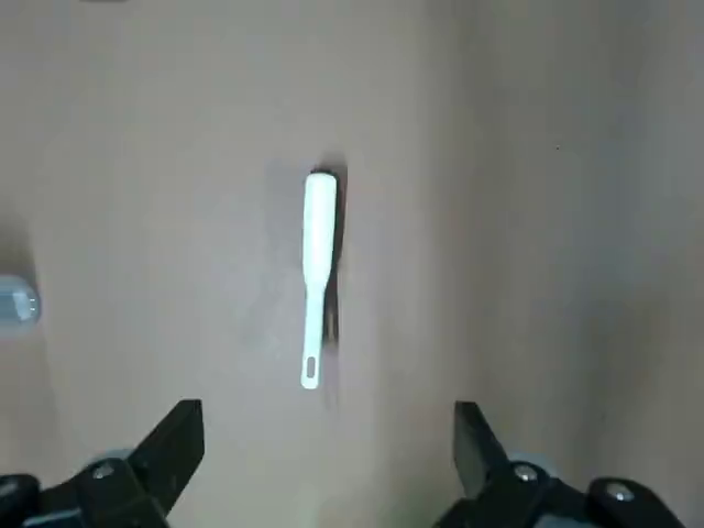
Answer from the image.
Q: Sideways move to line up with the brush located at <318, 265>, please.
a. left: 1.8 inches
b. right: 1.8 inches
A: a
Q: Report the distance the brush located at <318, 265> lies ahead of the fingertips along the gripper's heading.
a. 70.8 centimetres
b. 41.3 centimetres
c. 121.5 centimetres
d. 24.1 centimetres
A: b
